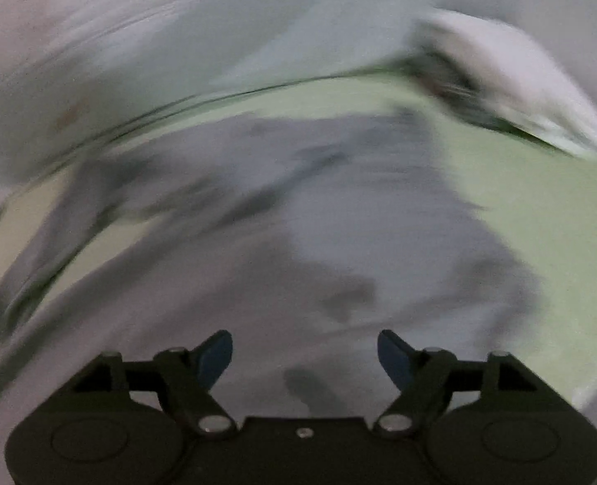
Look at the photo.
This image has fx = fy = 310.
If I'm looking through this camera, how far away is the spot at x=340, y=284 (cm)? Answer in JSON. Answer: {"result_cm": 23}
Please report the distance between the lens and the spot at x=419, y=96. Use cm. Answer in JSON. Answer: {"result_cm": 46}
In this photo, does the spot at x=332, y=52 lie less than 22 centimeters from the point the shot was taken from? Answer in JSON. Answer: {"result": false}
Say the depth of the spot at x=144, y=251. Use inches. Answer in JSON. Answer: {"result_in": 11}
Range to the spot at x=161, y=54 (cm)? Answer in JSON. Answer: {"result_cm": 41}
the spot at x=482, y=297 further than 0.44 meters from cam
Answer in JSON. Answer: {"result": false}
